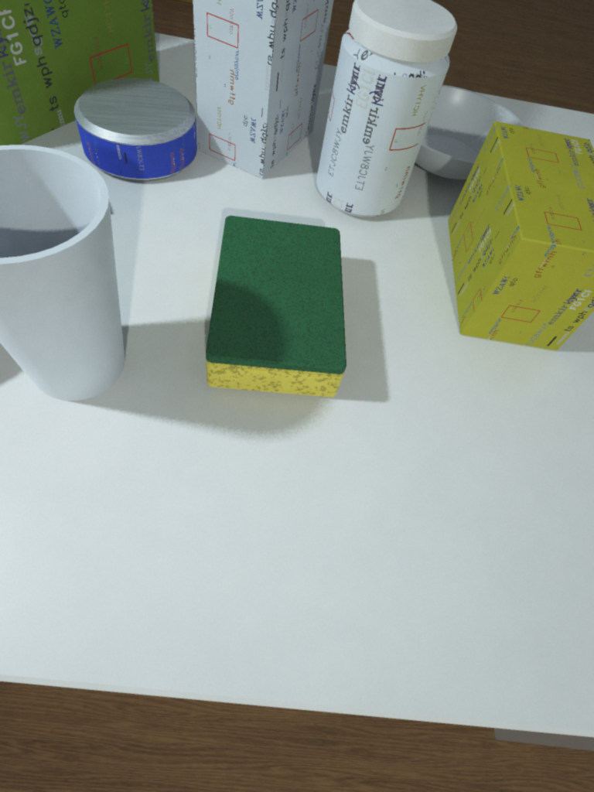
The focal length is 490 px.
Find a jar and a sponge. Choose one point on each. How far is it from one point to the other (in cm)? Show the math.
Jar: pixel (383, 101), depth: about 29.7 cm
Sponge: pixel (278, 309), depth: about 27.1 cm
Gap across the image: about 14.6 cm
Depth gap = 29.7 - 27.1 = 2.6 cm
Distance = sqrt(gap across the image^2 + depth gap^2) = sqrt(14.6^2 + 2.6^2) = 14.8 cm
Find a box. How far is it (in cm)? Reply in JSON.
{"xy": [525, 238], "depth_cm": 25.4}
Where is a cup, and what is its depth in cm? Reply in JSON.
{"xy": [62, 281], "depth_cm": 18.3}
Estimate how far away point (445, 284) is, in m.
0.345
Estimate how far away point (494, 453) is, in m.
0.274
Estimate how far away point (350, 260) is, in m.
0.345
